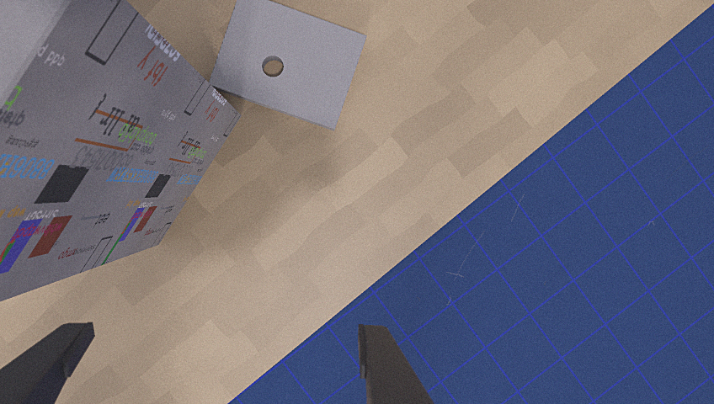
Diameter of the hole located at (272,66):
1.2 centimeters
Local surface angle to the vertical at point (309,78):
90 degrees
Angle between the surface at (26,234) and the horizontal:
90 degrees
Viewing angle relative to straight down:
4 degrees
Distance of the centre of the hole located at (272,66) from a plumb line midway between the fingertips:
10.3 centimeters
